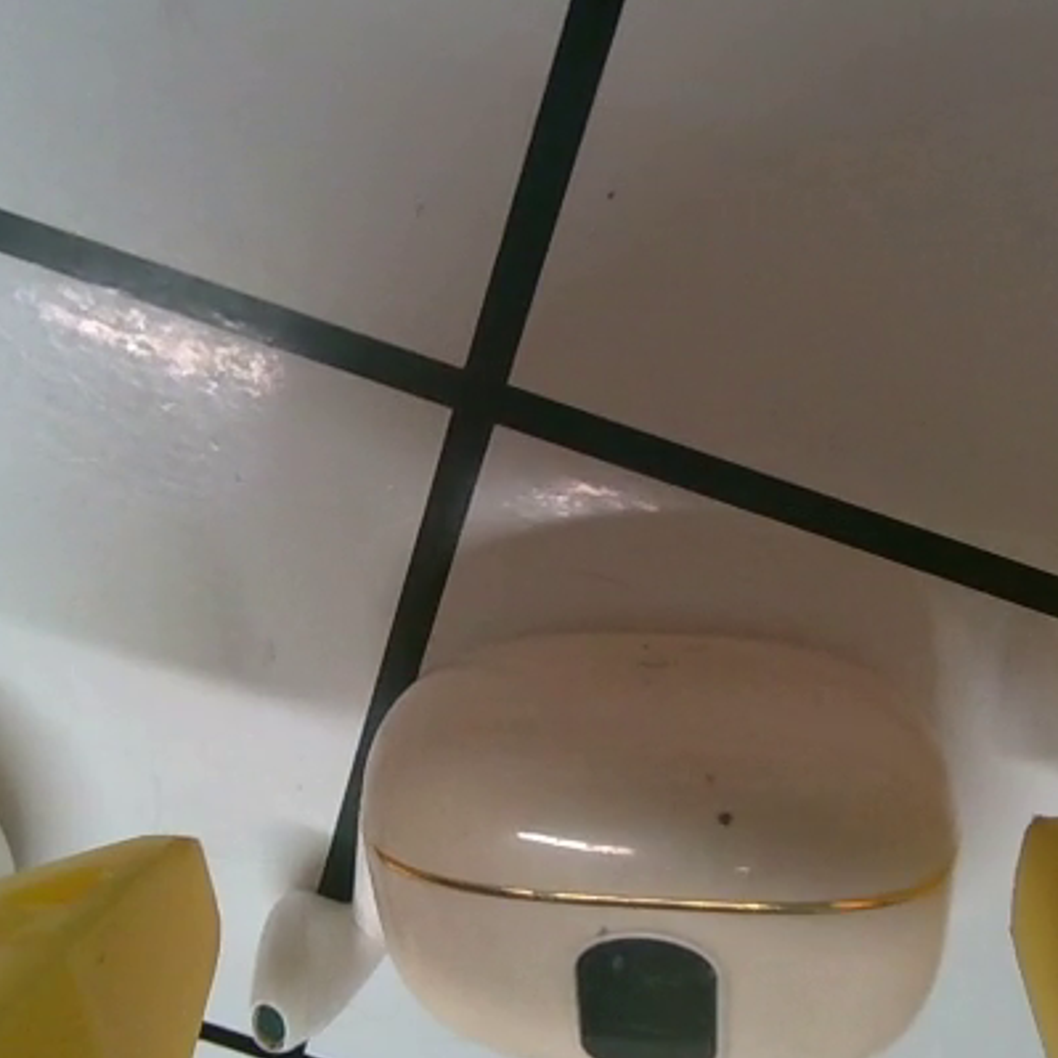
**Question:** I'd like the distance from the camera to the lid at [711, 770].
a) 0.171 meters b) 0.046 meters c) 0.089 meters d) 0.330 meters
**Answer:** c

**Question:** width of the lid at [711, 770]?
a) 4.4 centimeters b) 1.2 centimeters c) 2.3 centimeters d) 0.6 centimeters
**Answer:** c

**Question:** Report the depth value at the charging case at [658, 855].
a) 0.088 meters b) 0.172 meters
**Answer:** a

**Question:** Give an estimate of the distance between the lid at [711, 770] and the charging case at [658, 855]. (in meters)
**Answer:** 0.008 meters

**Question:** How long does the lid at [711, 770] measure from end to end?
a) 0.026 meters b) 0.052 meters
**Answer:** b

